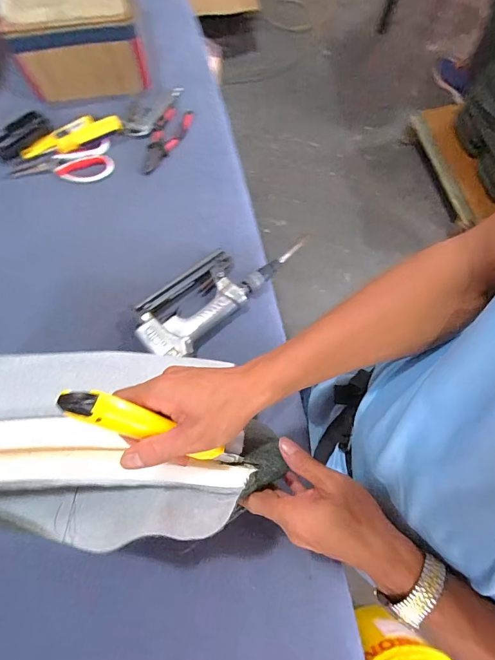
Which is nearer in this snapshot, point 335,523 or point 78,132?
point 335,523

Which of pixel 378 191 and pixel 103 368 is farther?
pixel 378 191

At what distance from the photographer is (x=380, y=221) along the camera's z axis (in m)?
1.555

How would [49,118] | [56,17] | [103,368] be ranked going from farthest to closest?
1. [49,118]
2. [56,17]
3. [103,368]

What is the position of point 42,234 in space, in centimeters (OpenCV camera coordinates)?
(-34.1, -15.8, 60.1)

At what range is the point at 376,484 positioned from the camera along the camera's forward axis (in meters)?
0.336

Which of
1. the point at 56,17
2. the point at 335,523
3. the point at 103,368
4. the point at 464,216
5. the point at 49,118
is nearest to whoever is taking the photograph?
the point at 335,523

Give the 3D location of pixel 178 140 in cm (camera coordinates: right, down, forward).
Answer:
(-12.8, -34.9, 66.5)

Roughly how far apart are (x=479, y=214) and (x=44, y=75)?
1475 millimetres

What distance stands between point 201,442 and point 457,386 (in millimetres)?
195

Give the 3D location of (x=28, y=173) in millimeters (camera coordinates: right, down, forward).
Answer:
(-386, -275, 635)

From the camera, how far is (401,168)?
151.5 centimetres

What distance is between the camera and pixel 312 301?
140.9cm

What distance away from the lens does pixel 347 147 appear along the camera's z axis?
5.129ft

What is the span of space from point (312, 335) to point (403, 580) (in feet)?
0.667

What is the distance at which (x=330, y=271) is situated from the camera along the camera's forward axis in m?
1.418

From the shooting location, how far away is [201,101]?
0.726 metres

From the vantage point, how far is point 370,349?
32.6 cm

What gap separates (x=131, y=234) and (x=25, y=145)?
0.261 meters

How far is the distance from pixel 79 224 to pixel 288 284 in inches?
34.37

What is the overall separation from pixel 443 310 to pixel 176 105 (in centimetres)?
63.0

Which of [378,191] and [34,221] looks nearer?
[34,221]

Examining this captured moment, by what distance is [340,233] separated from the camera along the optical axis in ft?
5.137
